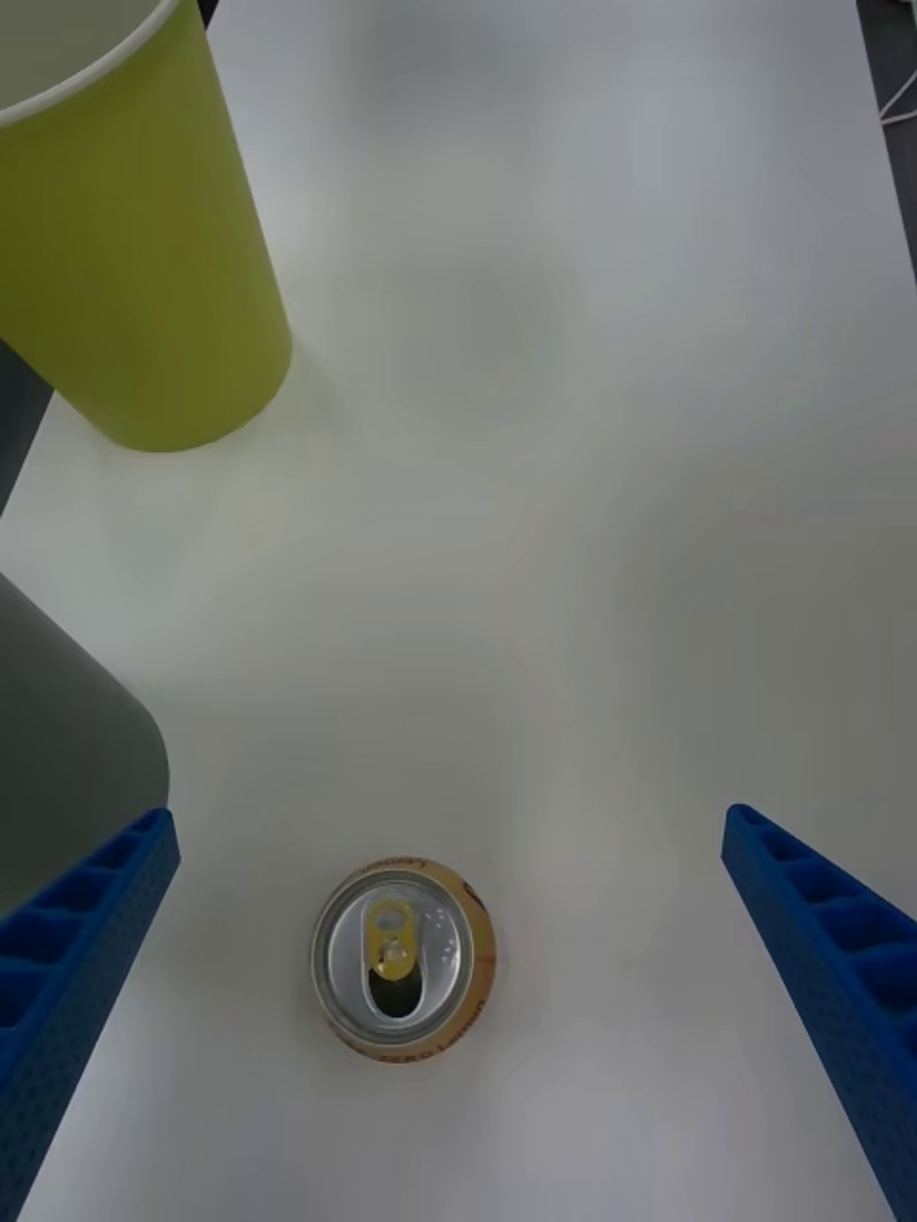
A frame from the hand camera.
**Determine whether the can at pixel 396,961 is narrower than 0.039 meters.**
no

